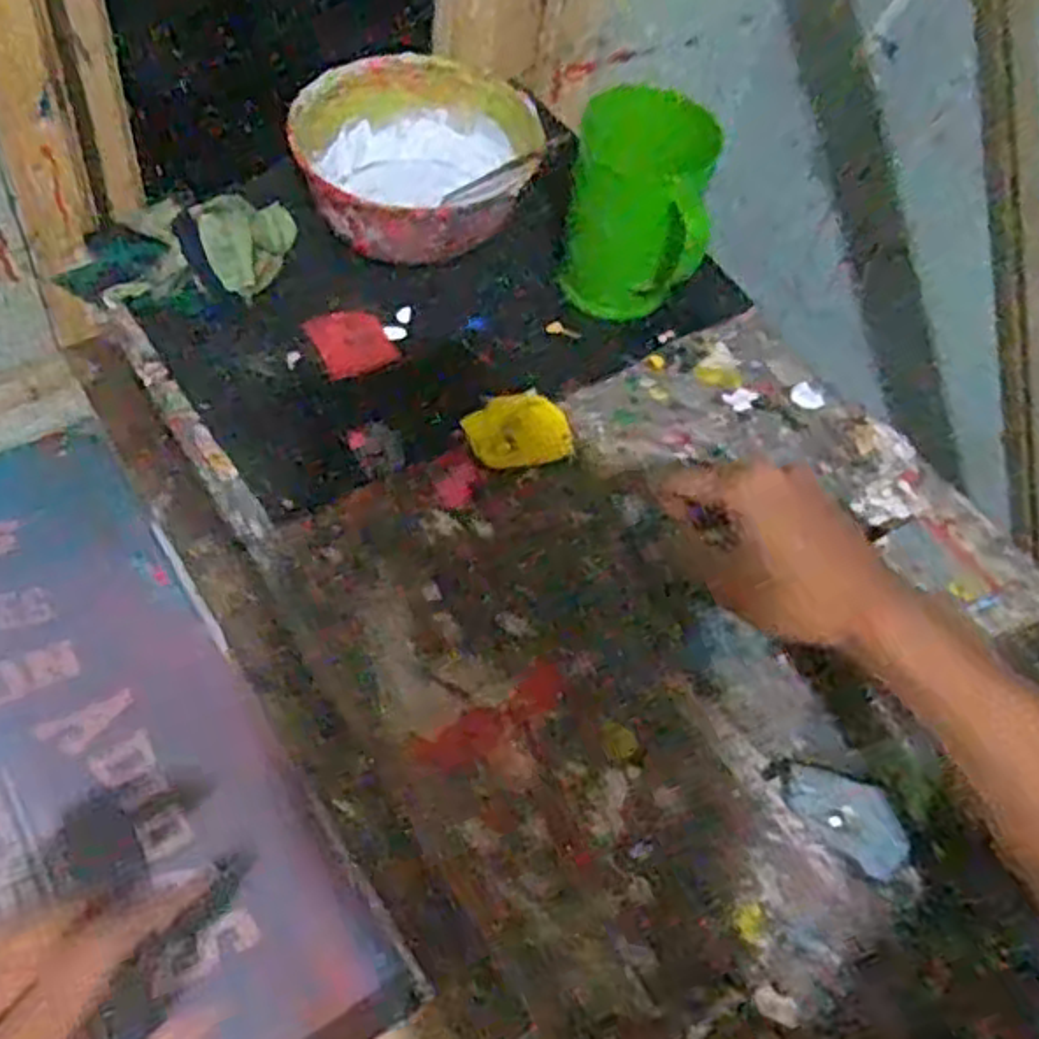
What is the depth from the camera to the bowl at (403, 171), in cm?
73.8
